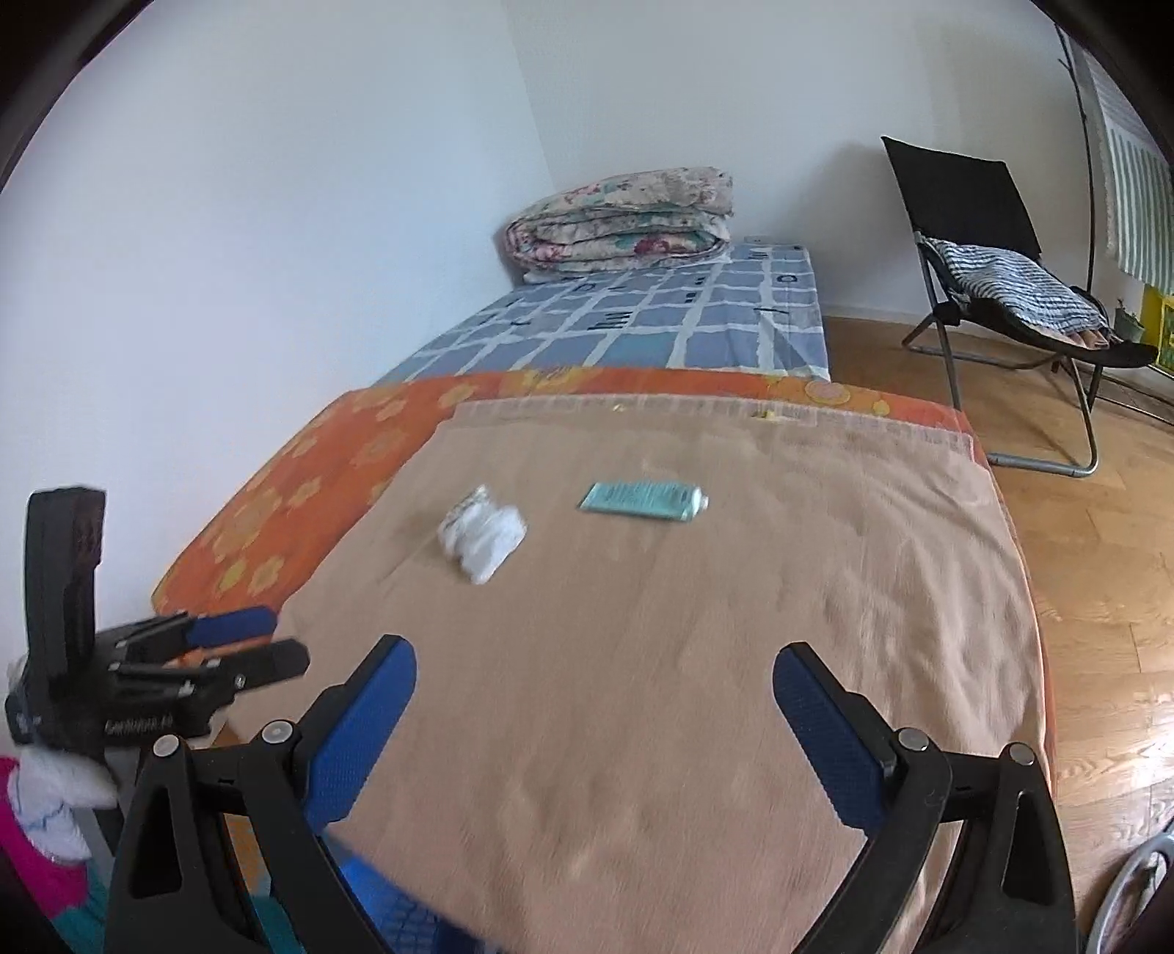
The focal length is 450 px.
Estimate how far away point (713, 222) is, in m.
1.103
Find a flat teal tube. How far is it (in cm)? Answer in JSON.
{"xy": [643, 501], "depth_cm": 38.3}
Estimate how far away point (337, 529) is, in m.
0.495
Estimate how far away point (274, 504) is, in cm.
60.5
